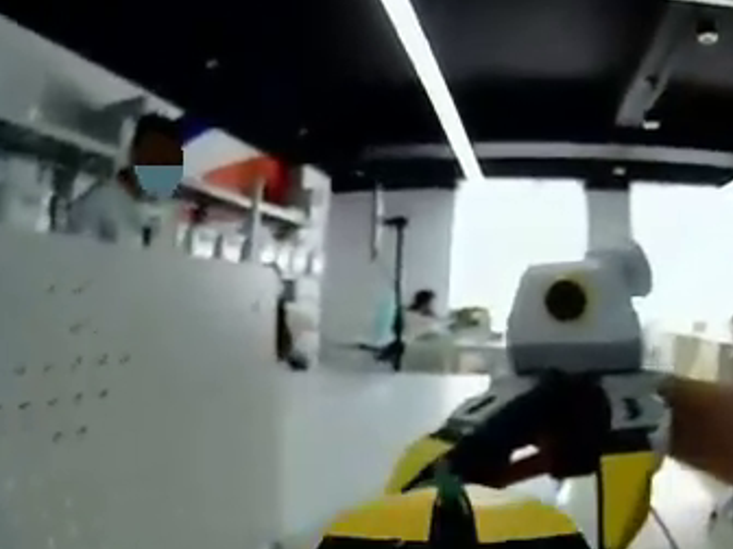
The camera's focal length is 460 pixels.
Depth difference? the spot at column 310, row 299 vs. the spot at column 149, row 543. A rough figure will do. Reply in plain English.
From the camera, the spot at column 310, row 299 is more distant than the spot at column 149, row 543 by 15 feet.
Could you work out the distance between the spot at column 297, row 238 and the spot at column 587, row 223? A rough figure will do. Reply in plain English.
Taking depth into account, the spot at column 297, row 238 and the spot at column 587, row 223 are 11 feet apart.
In this picture, how far from the camera is the spot at column 710, row 64? A rough figure will do. Reply in plain English.
Looking through the camera, the spot at column 710, row 64 is about 8 feet away.
What's the depth of the spot at column 402, row 11 in this frame? A rough figure will do. Reply in plain English.
Seen from the camera, the spot at column 402, row 11 lies at a depth of 7 feet.
From the camera's point of view, which is nearer: the spot at column 690, row 493 or the spot at column 587, row 223? Reply in plain English.
Depth-wise, of the spot at column 690, row 493 and the spot at column 587, row 223, the nearer is the spot at column 690, row 493.
the depth at the spot at column 297, row 238? A rough figure will do. Reply in plain English.
The range from the camera to the spot at column 297, row 238 is 16 feet.
